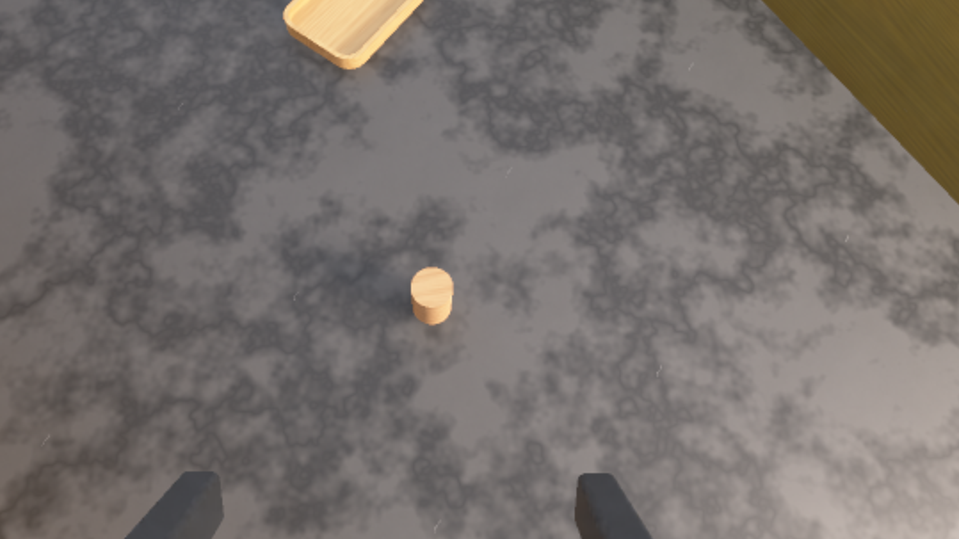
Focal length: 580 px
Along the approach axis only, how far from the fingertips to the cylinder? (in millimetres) 232 millimeters
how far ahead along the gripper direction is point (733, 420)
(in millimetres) 229 millimeters
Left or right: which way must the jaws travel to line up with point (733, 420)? Right
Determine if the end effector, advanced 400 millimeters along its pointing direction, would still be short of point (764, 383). No
